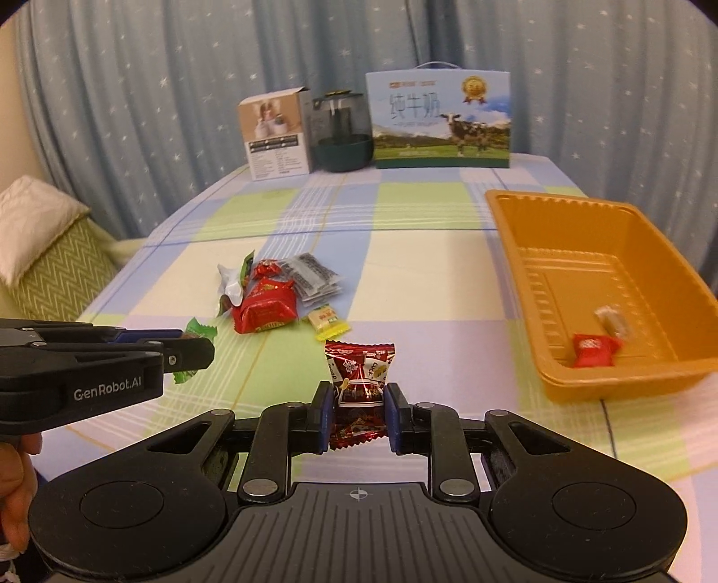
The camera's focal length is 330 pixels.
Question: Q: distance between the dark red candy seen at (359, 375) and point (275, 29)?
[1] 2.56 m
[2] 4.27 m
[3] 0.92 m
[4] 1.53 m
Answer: [3] 0.92 m

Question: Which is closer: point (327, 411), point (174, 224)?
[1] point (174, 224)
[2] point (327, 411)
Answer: [2] point (327, 411)

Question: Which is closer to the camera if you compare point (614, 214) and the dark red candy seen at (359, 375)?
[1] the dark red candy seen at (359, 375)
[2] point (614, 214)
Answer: [1] the dark red candy seen at (359, 375)

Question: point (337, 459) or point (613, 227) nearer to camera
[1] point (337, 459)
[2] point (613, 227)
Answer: [1] point (337, 459)

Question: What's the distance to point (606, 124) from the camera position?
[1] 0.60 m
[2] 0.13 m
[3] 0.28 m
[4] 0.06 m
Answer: [1] 0.60 m

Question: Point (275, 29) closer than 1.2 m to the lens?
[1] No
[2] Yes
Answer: [2] Yes

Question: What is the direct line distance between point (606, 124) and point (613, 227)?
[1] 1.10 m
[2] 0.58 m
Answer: [2] 0.58 m

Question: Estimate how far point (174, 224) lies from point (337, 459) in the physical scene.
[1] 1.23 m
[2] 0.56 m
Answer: [2] 0.56 m

